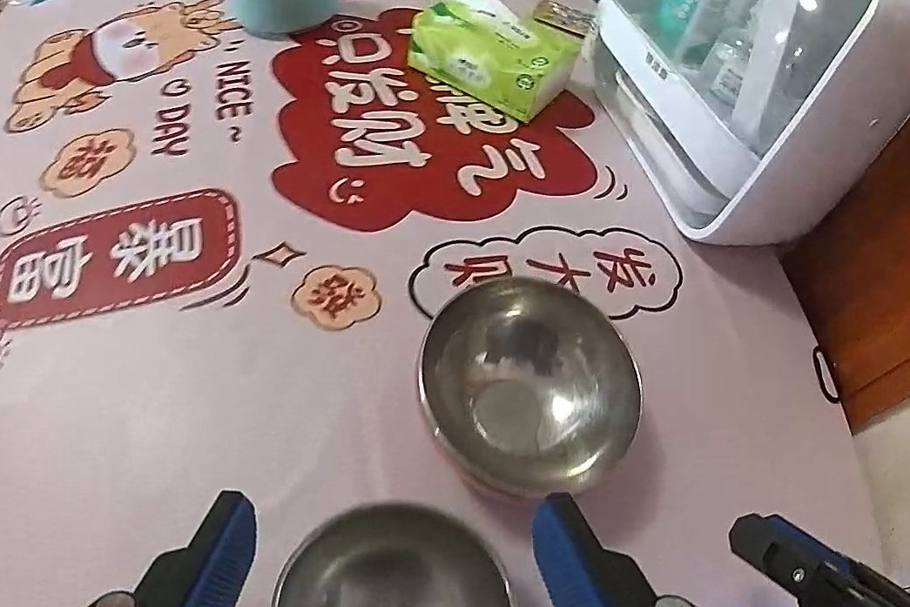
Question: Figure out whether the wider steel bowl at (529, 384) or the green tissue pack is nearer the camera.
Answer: the wider steel bowl

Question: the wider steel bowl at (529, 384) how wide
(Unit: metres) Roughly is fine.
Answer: 0.12 m

